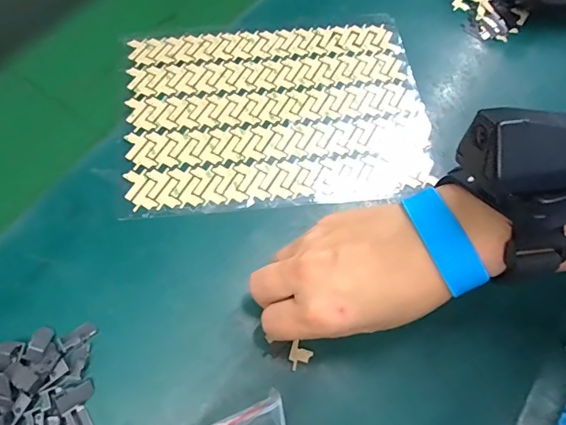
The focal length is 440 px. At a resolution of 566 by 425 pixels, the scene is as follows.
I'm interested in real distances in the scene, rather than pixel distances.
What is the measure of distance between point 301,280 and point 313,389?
0.09 m

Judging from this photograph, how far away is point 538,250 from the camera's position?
8.51 inches

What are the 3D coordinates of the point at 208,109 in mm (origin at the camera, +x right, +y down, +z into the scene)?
(-62, -85, 356)

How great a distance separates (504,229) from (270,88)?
223 mm

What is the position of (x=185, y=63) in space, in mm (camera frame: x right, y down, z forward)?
(-85, -129, 372)

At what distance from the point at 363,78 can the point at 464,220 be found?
0.20 metres

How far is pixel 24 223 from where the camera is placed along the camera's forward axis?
0.983 feet

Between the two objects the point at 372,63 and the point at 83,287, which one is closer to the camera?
the point at 83,287

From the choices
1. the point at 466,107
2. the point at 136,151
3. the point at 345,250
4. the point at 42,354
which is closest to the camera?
the point at 345,250

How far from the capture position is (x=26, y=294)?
0.28m

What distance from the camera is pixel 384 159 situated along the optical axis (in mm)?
354

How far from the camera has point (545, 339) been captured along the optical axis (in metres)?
0.31

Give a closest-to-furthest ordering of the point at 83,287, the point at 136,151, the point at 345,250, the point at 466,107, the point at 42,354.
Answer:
1. the point at 345,250
2. the point at 42,354
3. the point at 83,287
4. the point at 136,151
5. the point at 466,107

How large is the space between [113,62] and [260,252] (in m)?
0.21

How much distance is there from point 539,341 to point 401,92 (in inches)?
8.32

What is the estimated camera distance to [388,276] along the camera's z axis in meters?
0.23

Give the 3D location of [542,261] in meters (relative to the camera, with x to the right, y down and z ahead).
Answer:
(0.121, 0.022, 0.218)

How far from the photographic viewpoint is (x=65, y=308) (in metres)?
0.28

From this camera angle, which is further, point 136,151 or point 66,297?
point 136,151

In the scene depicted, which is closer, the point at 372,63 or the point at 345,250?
the point at 345,250

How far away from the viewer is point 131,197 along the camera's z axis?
12.58 inches

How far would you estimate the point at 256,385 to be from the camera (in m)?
0.28

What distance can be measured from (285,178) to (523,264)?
0.17 m
